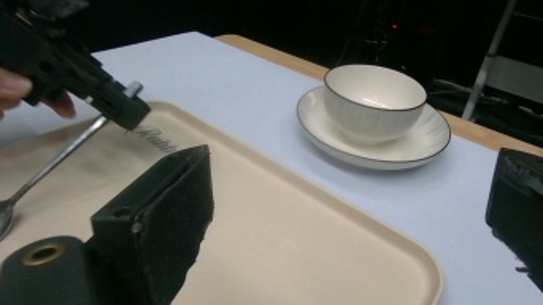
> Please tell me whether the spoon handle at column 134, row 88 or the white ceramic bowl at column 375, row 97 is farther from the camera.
The white ceramic bowl
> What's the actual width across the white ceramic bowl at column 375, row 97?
4.3 inches
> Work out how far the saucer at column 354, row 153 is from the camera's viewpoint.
14.9 inches
